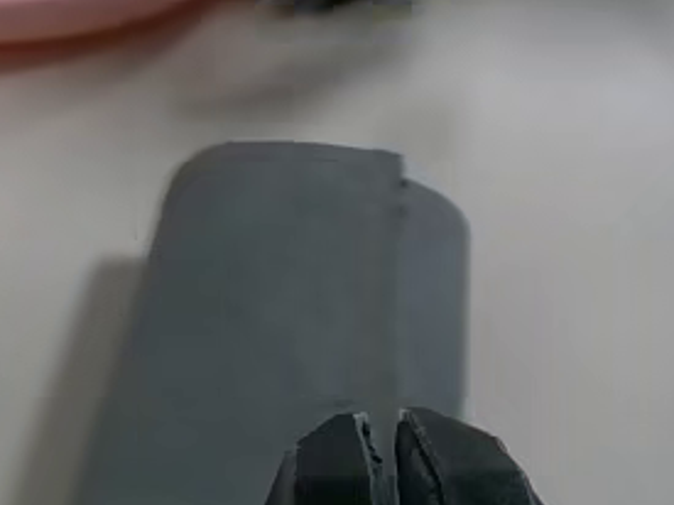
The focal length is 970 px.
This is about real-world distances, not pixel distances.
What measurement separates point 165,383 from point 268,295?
2.5 centimetres

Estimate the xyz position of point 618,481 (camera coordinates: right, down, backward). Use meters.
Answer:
(0.059, 0.048, -0.202)

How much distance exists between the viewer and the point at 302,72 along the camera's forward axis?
29.2 cm

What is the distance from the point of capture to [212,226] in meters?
0.183

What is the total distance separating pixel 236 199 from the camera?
0.187 meters

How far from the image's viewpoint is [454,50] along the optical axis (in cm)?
30.6

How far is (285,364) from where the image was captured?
15.9cm

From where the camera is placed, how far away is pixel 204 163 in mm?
195

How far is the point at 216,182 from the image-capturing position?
190 millimetres

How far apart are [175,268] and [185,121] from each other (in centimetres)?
10.4

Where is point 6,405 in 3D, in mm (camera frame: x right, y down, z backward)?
(-70, 33, -200)

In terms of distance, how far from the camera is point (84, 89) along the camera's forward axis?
279 millimetres

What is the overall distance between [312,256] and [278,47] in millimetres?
138

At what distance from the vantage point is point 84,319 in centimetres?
21.9

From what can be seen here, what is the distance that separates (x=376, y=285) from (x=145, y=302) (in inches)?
1.62

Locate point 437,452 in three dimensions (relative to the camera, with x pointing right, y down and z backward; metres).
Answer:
(0.008, 0.016, -0.078)
